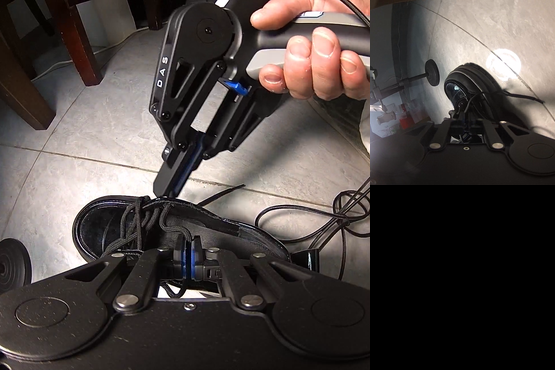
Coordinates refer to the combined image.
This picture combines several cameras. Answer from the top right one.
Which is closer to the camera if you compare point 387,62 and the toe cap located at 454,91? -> the toe cap located at 454,91
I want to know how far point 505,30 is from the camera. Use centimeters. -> 15.2 centimeters
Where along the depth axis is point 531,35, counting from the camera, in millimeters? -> 122 millimeters
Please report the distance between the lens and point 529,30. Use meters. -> 0.120 meters
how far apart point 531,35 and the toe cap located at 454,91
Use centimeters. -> 18.1 centimeters
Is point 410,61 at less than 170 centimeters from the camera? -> yes
